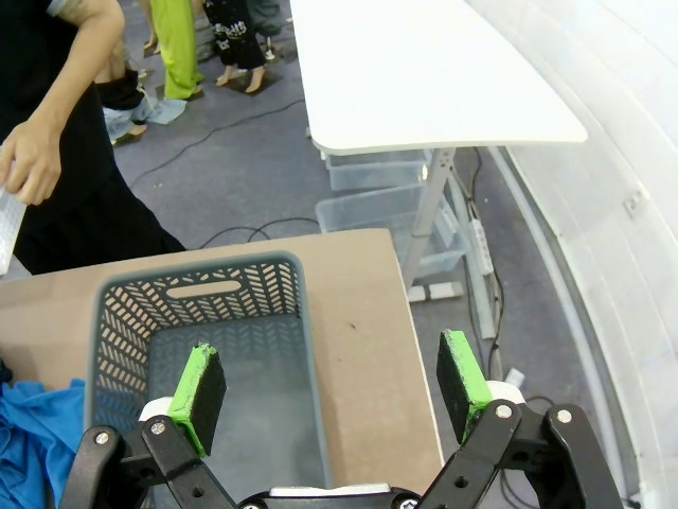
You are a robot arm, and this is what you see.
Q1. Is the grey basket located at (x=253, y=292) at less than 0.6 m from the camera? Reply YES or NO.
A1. YES

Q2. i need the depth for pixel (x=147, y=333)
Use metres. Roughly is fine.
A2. Its depth is about 0.44 m.

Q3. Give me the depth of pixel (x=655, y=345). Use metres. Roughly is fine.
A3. It's 0.97 m away.

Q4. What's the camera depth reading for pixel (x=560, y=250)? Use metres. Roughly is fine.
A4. I'd say 1.53 m.

